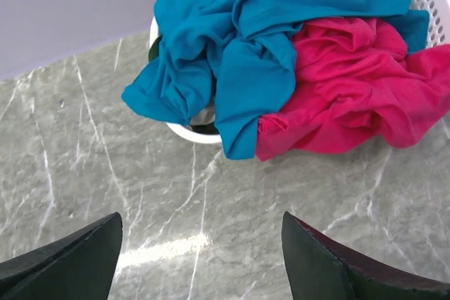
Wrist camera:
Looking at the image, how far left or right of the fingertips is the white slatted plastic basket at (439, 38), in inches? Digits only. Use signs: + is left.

-10

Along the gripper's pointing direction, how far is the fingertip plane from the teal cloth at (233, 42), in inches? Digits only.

9

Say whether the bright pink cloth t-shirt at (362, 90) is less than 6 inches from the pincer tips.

Nope

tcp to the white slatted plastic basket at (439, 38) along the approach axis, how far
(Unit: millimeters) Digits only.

271

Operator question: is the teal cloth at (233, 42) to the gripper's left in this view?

Nope

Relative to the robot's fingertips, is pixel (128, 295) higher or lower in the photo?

Lower

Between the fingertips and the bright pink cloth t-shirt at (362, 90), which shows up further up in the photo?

The bright pink cloth t-shirt at (362, 90)

